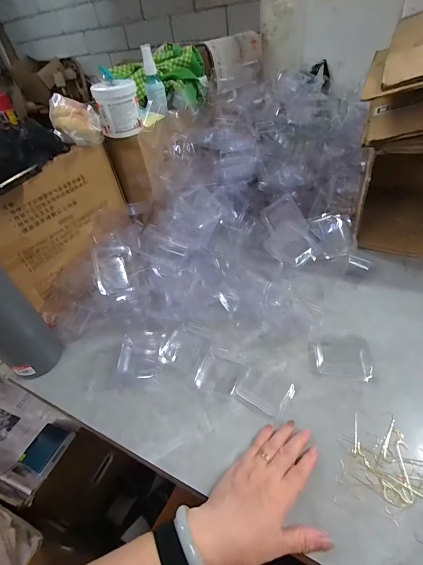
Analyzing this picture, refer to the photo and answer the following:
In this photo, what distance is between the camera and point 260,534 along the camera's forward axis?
282 mm

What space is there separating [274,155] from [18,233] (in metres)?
0.55

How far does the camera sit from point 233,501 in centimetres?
30.3

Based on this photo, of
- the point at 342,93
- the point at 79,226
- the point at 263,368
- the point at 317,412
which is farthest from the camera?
the point at 342,93

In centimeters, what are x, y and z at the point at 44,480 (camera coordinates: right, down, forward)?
(-39.5, 46.8, 67.8)

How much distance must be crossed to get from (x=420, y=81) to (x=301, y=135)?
0.30 meters

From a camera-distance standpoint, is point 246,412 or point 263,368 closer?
point 246,412

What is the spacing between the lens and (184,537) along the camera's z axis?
0.922 feet

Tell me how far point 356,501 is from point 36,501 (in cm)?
72.4

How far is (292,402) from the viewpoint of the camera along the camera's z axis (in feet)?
1.34

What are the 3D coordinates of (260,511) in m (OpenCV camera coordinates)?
(0.050, 0.233, 0.292)

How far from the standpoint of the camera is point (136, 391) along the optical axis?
45.3cm

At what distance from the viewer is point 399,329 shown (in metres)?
0.48

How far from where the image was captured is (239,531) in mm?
281

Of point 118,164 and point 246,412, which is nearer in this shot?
point 246,412

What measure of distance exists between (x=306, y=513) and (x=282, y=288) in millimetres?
349

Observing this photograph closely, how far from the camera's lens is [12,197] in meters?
0.46

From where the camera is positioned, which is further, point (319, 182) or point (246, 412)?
point (319, 182)

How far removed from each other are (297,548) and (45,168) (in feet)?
2.06

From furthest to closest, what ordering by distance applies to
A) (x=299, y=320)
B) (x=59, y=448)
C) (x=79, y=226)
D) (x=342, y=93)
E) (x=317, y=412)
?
(x=342, y=93) > (x=59, y=448) > (x=79, y=226) > (x=299, y=320) > (x=317, y=412)

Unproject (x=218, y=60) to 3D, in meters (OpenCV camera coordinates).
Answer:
(0.017, -0.533, 0.691)

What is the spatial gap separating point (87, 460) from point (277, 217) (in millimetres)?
787

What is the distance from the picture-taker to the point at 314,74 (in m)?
0.85
